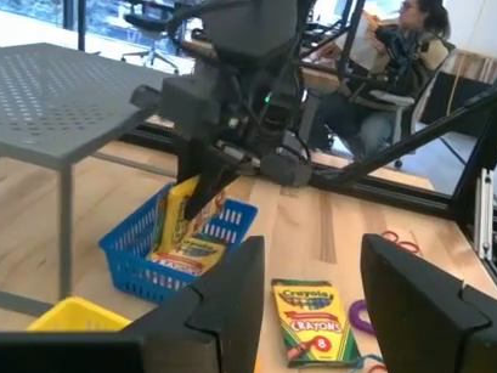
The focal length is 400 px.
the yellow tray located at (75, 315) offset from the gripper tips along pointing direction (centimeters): 13.6
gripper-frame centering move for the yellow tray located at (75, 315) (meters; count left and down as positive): (+0.160, +0.130)
